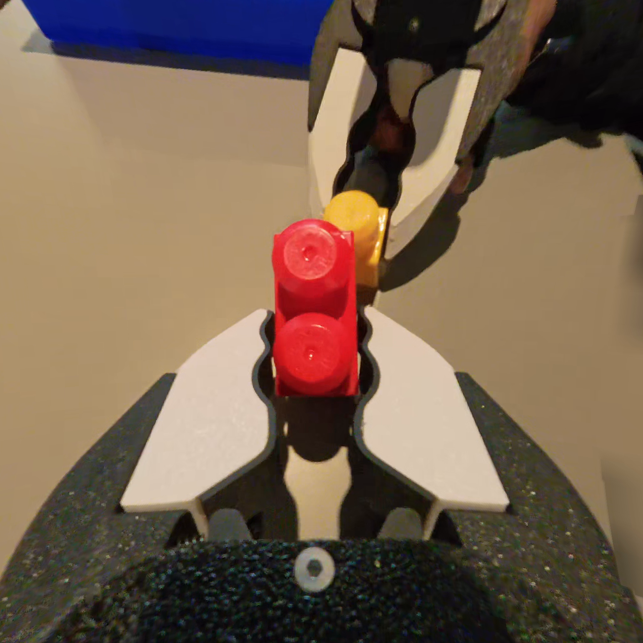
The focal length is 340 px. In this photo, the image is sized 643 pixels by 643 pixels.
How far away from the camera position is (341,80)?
17.9cm

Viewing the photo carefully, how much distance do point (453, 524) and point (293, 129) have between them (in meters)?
0.30

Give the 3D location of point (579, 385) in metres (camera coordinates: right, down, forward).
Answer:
(0.146, 0.037, 0.189)

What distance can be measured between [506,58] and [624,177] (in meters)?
0.20

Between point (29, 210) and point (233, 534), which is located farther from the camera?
point (29, 210)

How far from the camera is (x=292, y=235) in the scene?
11.3 cm

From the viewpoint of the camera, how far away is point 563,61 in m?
0.27

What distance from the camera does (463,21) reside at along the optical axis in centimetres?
16.1

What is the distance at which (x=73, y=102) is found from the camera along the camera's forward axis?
0.928 ft

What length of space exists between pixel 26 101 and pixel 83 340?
233 millimetres

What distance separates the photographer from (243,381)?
0.09m

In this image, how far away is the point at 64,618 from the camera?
0.04 meters

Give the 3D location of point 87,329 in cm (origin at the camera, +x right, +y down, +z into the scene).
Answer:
(-13.3, 0.5, 18.9)

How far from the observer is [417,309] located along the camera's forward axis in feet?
0.68

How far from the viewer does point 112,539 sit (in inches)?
2.12

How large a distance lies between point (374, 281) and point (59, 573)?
6.64 inches

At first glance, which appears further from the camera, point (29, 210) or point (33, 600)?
point (29, 210)

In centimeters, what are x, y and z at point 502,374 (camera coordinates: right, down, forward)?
(10.3, 3.1, 19.0)

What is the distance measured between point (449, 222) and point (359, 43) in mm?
120

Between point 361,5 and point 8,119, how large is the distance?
280mm
